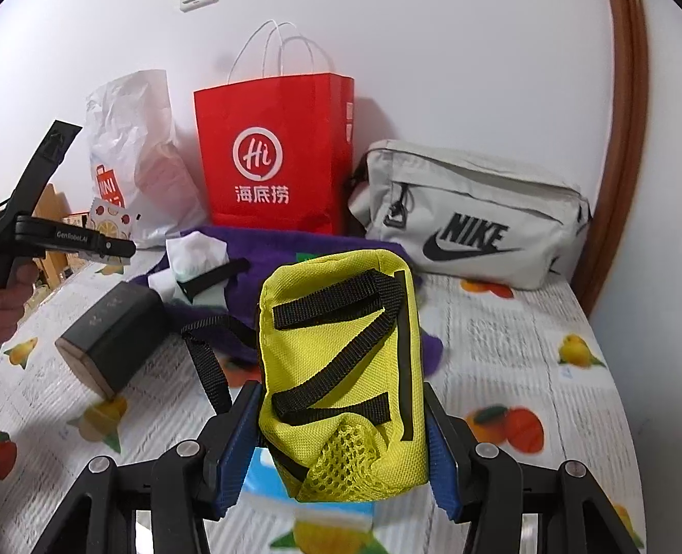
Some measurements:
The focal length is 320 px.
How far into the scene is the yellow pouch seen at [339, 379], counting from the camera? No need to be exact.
Close to 0.11 meters.
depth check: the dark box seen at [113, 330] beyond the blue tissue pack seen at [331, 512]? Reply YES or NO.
YES.
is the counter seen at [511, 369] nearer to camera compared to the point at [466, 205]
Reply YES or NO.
YES.
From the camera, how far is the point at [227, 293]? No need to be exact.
Approximately 0.39 meters.
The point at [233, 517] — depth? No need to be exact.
Maybe 0.17 meters.
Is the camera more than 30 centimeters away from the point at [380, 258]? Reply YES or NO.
NO.
